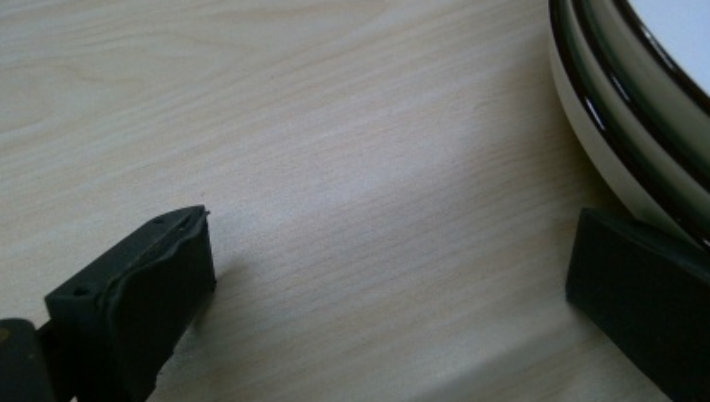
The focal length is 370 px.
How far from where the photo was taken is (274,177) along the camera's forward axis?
0.113 meters

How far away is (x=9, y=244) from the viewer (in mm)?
105

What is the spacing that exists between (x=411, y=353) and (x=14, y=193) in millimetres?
125

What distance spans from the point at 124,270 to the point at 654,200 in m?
0.092

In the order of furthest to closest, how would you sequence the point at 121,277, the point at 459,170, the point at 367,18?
the point at 367,18 → the point at 459,170 → the point at 121,277

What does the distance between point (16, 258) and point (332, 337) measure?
0.091m

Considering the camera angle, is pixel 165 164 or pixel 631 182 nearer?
pixel 631 182

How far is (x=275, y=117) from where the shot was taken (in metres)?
0.123

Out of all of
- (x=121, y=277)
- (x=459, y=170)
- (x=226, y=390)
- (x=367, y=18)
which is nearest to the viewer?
(x=121, y=277)

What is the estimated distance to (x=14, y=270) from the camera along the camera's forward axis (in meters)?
0.101

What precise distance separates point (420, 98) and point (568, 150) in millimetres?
50

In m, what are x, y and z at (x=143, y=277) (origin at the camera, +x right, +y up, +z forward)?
(-0.035, -0.013, 0.061)

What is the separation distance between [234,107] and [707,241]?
0.124 metres

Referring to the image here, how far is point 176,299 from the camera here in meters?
0.070

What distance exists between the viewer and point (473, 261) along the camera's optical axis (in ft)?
0.332

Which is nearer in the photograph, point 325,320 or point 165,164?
point 325,320

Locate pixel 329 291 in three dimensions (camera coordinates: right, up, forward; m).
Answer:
(-0.007, -0.024, 0.098)

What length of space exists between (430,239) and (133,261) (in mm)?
72

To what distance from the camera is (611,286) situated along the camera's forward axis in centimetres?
7.4

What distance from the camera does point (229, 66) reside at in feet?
0.439

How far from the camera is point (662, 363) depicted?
64 mm

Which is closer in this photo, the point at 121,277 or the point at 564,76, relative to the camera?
the point at 121,277

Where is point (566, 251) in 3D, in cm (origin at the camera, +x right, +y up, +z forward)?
(5.8, -1.4, 10.2)
